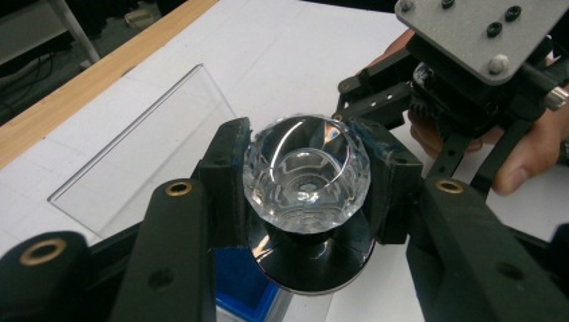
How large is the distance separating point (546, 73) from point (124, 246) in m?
0.18

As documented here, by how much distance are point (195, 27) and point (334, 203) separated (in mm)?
451

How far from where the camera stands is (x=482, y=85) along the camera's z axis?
118mm

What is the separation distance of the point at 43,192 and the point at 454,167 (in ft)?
1.10

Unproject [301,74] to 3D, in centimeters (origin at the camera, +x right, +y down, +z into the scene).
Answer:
(2.2, -10.8, 36.4)

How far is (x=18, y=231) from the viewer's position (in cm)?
24.4

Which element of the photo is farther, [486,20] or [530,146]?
[530,146]

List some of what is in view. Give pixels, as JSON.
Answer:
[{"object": "clear faceted knob", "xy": [305, 173]}]

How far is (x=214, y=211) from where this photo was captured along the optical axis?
0.08 meters

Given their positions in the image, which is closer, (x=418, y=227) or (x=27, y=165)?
(x=418, y=227)

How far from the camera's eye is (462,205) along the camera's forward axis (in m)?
0.07

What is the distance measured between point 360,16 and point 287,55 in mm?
151

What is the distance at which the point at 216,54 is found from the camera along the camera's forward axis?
40.2cm

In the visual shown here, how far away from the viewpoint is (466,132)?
152mm

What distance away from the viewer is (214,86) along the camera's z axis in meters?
0.24

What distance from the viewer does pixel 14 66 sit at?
142.8 centimetres

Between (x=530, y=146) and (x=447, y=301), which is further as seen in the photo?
(x=530, y=146)

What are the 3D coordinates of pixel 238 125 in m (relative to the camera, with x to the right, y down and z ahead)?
(-0.017, -0.013, 0.108)
